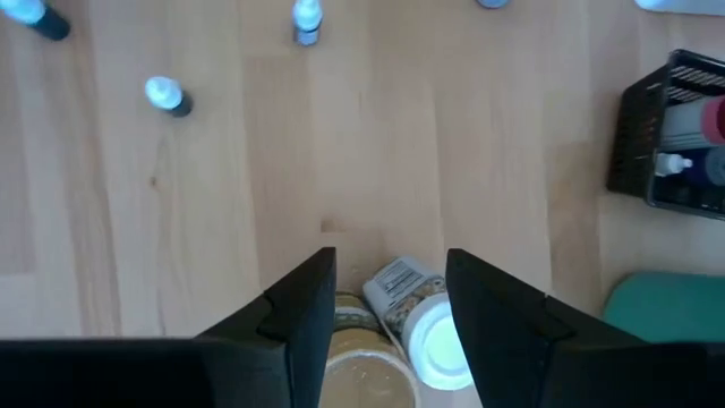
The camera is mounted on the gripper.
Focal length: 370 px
### How much more must the gripper move forward for its fingers to be level with the small black slotted plastic basket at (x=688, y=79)? Give it in cm.
20.2 centimetres

### How much more must the gripper move forward for its fingers to be level with the white-lidded jar at (x=406, y=294)? Give it in cm.
8.2 centimetres

### Operator question: how far should I jog the arm left/right and up/down to center on the small black slotted plastic basket? Give it in cm.
right: 24.2 centimetres, then up: 4.5 centimetres

### distance left right from fingers to the white-lidded jar at (x=406, y=294)? Give it in cm.
right: 1.5 centimetres

### I'm the arm. In my wrist camera, how far is the white-lidded jar at (x=406, y=294) above or below where I'm pointing? Give it in cm.
down: 6.7 centimetres

